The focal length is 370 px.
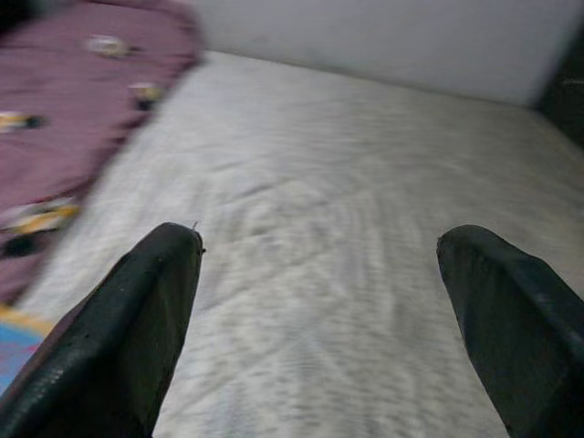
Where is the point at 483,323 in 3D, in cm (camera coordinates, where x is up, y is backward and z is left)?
(-2.4, -8.3, -4.3)

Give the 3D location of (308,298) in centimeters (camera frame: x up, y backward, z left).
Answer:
(-11.6, -52.0, -2.3)

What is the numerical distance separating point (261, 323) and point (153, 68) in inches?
31.88

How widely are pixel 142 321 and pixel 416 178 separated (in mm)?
835

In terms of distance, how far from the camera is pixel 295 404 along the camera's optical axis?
40.4 cm

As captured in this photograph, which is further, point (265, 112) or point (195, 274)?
point (265, 112)

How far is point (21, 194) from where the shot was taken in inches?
21.96

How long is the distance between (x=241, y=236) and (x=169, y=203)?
0.143 metres

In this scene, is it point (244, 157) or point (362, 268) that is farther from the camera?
point (244, 157)

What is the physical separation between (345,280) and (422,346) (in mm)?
136

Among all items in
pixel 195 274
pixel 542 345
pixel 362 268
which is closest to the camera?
pixel 542 345

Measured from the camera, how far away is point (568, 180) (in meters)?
0.949

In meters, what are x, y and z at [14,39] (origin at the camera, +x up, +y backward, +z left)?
(0.461, -0.978, 0.727)

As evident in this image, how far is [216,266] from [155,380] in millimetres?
476

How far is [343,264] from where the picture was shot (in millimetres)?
582

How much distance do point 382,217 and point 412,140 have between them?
0.375 meters

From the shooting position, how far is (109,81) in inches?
35.40

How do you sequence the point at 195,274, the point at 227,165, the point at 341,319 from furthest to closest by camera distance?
the point at 227,165 > the point at 341,319 > the point at 195,274

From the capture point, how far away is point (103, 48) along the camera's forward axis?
3.404 feet

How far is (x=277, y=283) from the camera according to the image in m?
0.532

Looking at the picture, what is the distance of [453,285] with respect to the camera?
3.85 inches

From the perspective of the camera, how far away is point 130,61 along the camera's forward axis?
1006 millimetres

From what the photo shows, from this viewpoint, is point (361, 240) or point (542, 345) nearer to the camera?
point (542, 345)
